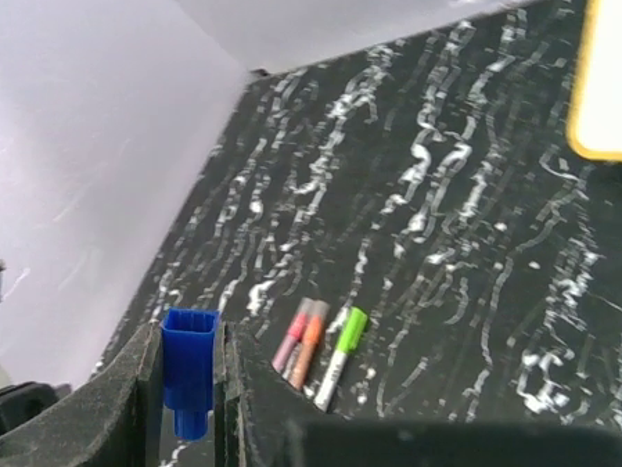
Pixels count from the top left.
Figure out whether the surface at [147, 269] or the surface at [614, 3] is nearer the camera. surface at [614, 3]
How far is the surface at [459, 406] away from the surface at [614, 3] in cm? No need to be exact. 29
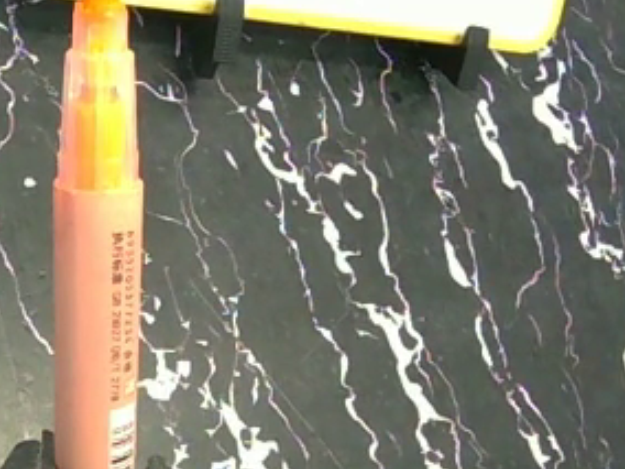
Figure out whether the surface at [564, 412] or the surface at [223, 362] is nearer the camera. surface at [223, 362]
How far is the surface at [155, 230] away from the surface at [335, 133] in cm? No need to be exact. 12
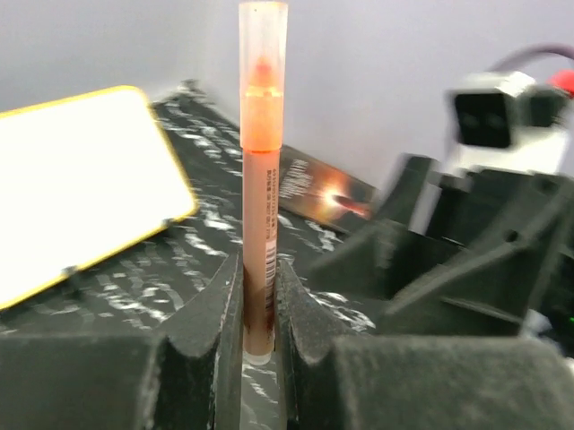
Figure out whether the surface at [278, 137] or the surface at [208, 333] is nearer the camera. surface at [208, 333]
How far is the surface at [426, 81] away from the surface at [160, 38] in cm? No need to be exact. 48
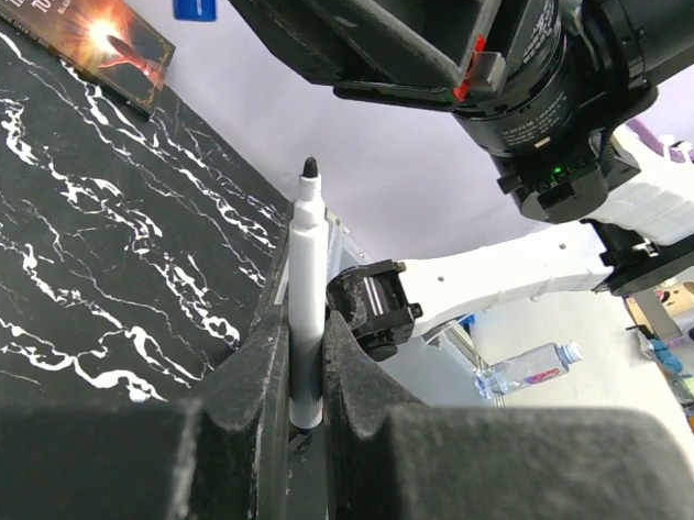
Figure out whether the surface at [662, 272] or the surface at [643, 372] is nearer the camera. surface at [662, 272]
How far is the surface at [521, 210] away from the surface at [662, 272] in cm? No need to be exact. 25
